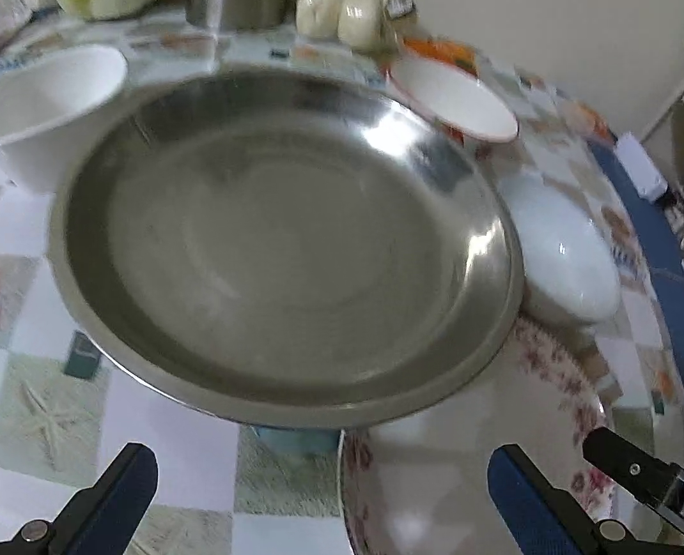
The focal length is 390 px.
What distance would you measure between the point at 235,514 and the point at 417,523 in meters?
0.09

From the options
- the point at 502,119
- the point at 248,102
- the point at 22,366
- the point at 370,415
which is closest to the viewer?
the point at 370,415

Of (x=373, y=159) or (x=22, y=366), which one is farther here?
(x=373, y=159)

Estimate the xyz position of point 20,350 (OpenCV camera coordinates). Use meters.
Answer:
(-0.168, 0.032, 0.152)

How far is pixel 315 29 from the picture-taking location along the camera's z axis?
1.245 ft

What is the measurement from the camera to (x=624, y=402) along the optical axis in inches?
9.62

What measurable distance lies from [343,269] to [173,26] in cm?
39.6

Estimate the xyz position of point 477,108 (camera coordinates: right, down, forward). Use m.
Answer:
(0.121, -0.154, 0.314)

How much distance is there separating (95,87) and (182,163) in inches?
4.87

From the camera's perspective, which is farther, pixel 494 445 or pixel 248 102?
pixel 248 102

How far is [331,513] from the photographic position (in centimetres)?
15.7

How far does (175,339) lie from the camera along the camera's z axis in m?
0.15

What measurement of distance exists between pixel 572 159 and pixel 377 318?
15.71 inches

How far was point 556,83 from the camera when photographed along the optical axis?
22.06 inches

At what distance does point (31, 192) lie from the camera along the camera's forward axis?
0.20m

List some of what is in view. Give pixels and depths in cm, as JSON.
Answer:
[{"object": "steel basin", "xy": [284, 254], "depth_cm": 19.7}, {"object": "pale blue bowl", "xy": [568, 260], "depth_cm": 26.2}, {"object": "red-rimmed bowl", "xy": [453, 101], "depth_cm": 32.2}, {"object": "white bowl", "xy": [54, 94], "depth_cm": 21.9}, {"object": "floral plate", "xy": [424, 535], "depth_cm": 15.7}]

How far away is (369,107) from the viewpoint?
0.818 feet

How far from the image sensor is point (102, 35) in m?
0.33
